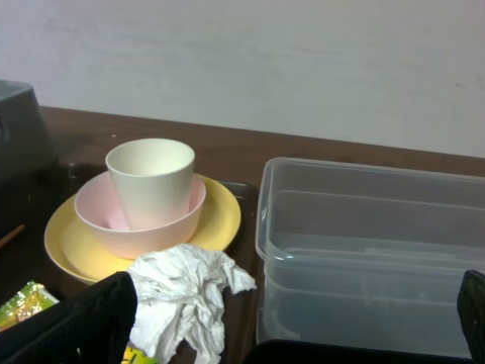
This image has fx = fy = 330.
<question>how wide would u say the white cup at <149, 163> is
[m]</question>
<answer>Approximately 0.07 m</answer>
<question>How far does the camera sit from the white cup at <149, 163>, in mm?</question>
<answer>Approximately 322 mm</answer>
